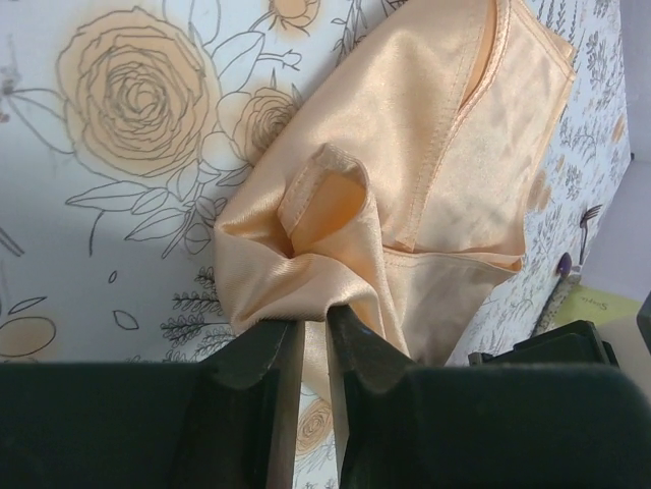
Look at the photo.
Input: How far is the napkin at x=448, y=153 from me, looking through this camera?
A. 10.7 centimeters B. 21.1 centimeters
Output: B.
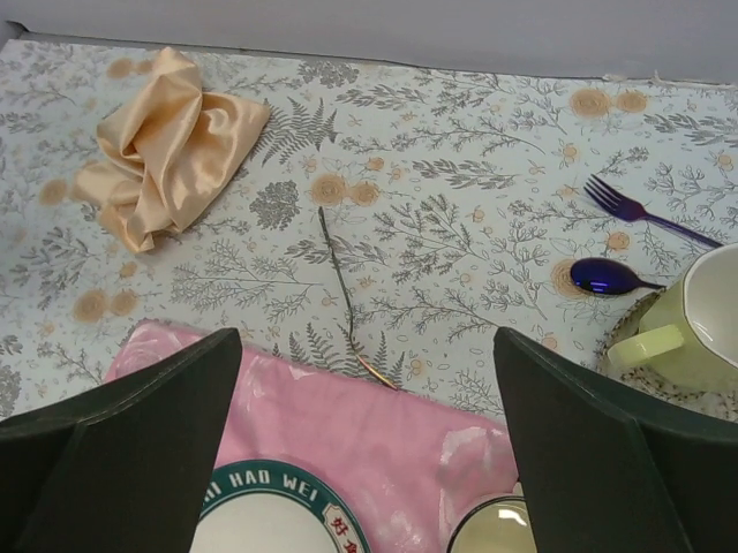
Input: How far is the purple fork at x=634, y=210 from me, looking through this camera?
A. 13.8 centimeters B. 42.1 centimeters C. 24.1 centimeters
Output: B.
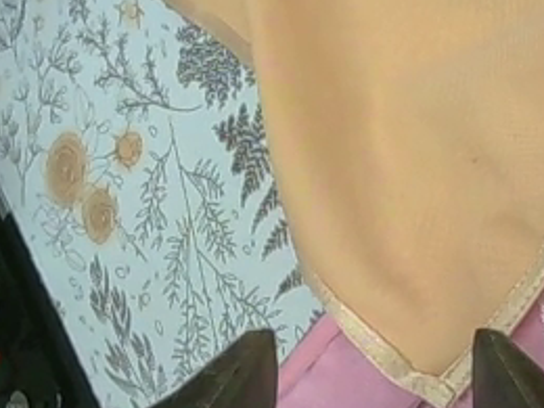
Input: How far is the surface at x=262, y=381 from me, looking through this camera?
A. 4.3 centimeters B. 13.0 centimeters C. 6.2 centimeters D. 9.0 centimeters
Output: B.
